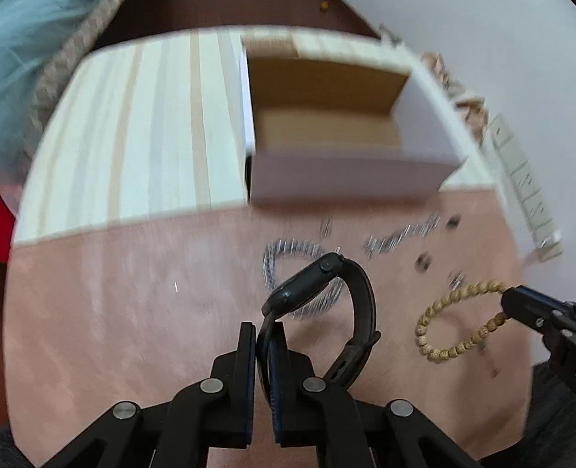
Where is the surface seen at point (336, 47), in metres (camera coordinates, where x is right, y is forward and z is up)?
(0.080, 0.355, 0.283)

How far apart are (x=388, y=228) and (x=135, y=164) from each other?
242 mm

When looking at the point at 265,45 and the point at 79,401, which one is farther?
the point at 265,45

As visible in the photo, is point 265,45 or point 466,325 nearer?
point 466,325

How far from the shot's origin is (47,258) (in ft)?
0.61

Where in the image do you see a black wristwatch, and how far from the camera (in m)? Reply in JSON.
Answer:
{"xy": [319, 287], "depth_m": 0.113}

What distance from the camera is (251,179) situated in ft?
0.66

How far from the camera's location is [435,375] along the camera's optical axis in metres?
0.20

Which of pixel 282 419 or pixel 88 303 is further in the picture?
pixel 88 303

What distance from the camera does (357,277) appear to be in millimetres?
123

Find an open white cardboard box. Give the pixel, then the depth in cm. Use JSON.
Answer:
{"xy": [349, 175], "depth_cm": 21.2}

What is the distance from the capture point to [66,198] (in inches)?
8.24

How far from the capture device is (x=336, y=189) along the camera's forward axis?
9.12 inches

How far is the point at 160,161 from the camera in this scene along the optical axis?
23.8 centimetres

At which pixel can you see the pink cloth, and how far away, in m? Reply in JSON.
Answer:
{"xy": [120, 312], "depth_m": 0.183}

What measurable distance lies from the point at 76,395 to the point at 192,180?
0.21 metres

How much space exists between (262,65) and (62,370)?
0.32 meters

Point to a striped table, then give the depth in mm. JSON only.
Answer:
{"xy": [129, 138], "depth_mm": 244}

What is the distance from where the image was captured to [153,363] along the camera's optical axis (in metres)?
0.17

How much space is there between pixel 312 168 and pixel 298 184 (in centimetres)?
2.5

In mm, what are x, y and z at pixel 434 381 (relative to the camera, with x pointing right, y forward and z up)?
(132, 198, -124)
